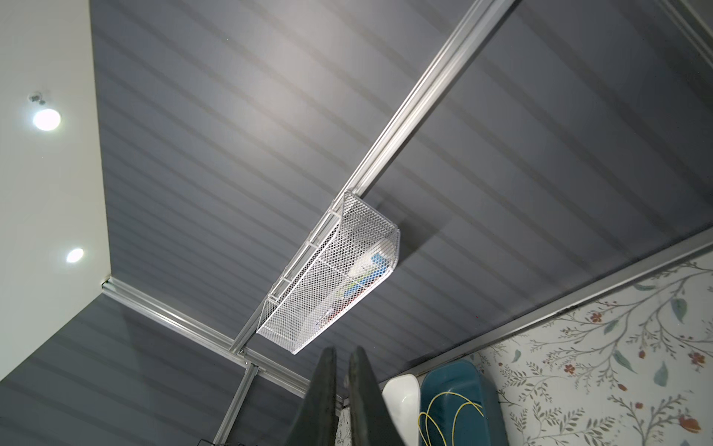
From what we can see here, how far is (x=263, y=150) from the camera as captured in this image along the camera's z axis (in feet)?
1.485

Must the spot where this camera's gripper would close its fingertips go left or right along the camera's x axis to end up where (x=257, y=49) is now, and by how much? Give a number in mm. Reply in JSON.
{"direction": "left", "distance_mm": 123}

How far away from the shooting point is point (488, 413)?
1.444 feet

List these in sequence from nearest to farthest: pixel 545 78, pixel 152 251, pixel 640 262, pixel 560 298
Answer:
pixel 545 78 < pixel 640 262 < pixel 560 298 < pixel 152 251

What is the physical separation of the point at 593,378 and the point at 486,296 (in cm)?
18.9

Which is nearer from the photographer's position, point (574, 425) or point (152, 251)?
point (574, 425)

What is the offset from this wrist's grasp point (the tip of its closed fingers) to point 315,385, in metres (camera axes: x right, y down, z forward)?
(-0.007, -0.005, -0.022)

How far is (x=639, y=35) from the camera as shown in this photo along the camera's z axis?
0.278 metres

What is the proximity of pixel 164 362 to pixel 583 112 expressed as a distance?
117.0 centimetres

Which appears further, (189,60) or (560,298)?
(560,298)

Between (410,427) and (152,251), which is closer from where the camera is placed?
(410,427)

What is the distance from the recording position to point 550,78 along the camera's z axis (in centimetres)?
31.5

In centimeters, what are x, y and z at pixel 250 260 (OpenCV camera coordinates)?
(-23.8, 10.4, 64.1)

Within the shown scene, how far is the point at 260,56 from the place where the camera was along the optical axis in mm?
367

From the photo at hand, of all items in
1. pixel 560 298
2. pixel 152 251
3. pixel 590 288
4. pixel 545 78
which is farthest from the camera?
pixel 152 251

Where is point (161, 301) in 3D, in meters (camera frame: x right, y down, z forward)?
(-0.635, 0.274, 0.874)

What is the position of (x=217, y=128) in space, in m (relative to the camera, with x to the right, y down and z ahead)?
(-0.224, -0.150, 0.447)

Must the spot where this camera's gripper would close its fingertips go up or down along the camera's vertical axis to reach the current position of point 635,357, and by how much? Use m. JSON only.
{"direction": "down", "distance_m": 0.138}

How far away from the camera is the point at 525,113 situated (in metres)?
0.341

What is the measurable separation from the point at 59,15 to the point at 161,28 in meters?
0.147

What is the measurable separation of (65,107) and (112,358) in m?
0.694

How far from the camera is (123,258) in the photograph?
76.6 cm

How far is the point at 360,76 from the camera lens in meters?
0.356

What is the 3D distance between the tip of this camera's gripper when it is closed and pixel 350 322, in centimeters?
65.5

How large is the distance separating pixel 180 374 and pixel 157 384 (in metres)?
0.061

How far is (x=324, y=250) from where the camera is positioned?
38.3cm
